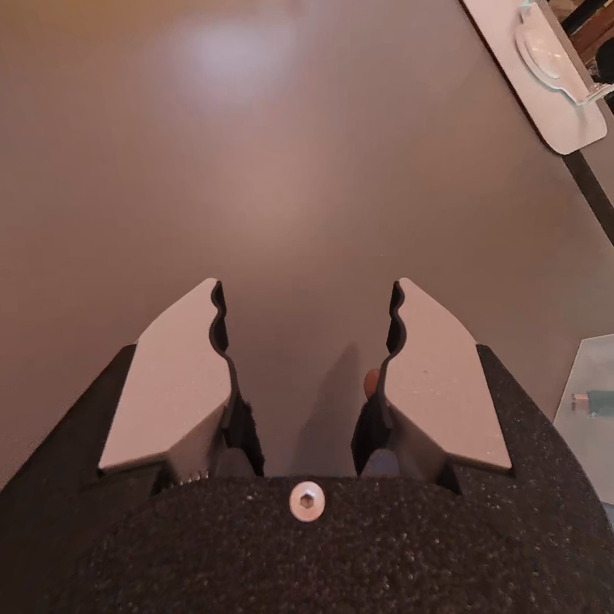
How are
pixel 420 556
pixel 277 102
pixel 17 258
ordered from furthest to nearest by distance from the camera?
pixel 277 102, pixel 17 258, pixel 420 556

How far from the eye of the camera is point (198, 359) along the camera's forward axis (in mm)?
84

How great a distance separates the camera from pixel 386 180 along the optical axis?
0.668ft

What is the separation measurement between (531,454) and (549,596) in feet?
0.085

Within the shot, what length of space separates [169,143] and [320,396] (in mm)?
153

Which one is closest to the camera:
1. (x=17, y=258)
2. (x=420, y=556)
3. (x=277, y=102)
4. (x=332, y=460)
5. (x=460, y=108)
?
(x=420, y=556)

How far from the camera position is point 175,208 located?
14.7 cm

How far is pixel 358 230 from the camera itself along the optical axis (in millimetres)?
185

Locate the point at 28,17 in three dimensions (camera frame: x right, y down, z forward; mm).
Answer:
(-133, -139, 140)

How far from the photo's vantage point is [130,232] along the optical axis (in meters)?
0.137

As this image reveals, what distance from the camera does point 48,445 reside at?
0.064m

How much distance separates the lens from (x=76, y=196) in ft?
0.433

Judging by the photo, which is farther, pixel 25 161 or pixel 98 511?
pixel 25 161

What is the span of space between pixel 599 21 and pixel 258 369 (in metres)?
2.828

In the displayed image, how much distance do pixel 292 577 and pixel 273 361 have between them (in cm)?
10.7

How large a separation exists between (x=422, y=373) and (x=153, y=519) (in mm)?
66

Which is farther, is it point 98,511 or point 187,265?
point 187,265

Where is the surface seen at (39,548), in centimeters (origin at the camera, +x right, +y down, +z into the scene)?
(-4.3, 3.9, 5.0)

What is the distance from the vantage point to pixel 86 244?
13.0 cm

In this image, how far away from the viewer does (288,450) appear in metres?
0.142

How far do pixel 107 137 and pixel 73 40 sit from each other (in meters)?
0.055

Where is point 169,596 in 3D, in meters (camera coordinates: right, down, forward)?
(-0.019, 0.039, 0.042)

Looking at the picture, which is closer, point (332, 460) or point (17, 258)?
point (17, 258)
